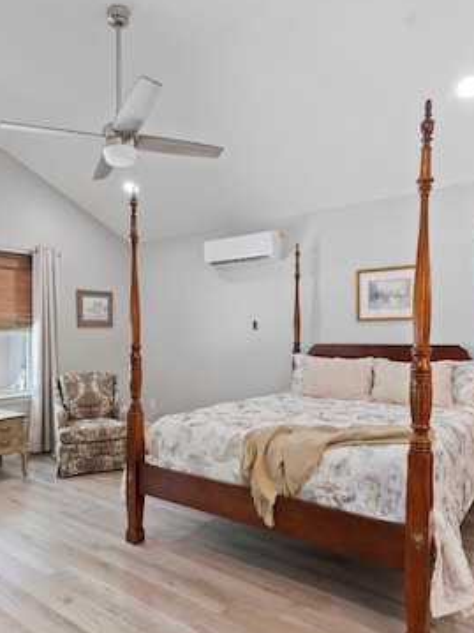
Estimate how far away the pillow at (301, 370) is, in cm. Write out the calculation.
Endpoints: (302, 353), (295, 391)
Real size ≈ 36.3 cm
Size in the image = √((302 - 295)² + (391 - 353)²) = 39 px
Focal length ≈ 490 px
Distance from the camera = focal length × real size / size in the image = 490 × 36.3 / 39 = 456.1 cm
